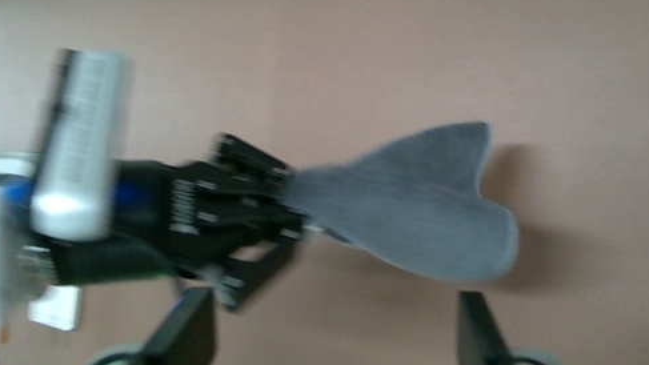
<question>left or right of the gripper, the towel at pixel column 424, row 207?</question>
<answer>right</answer>
<question>After a 30 cm push forward along its pointing axis, is the end effector still shy of the towel at pixel column 424, row 207?</question>
<answer>nope</answer>
